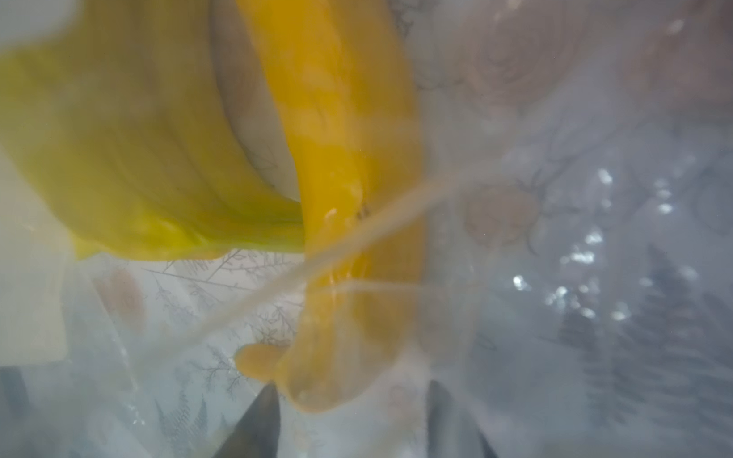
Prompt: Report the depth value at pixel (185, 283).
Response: 0.164 metres

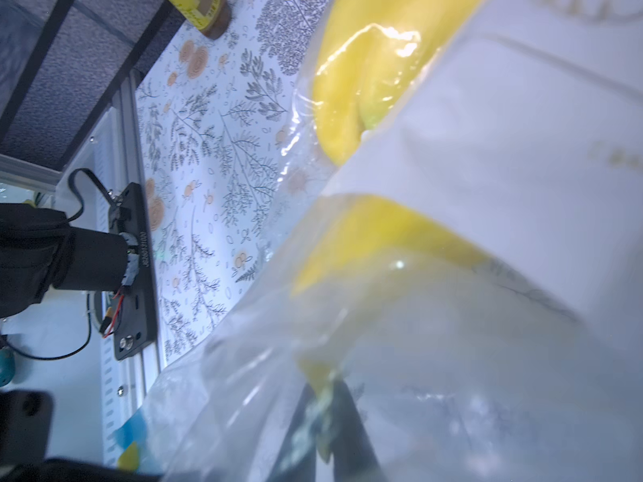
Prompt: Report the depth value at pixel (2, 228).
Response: 0.215 metres

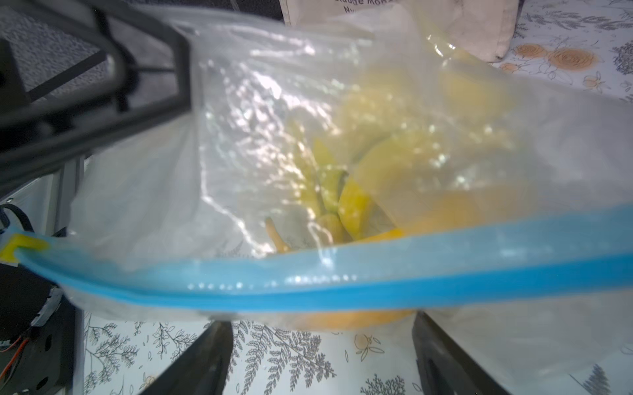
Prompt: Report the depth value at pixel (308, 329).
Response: 0.170 metres

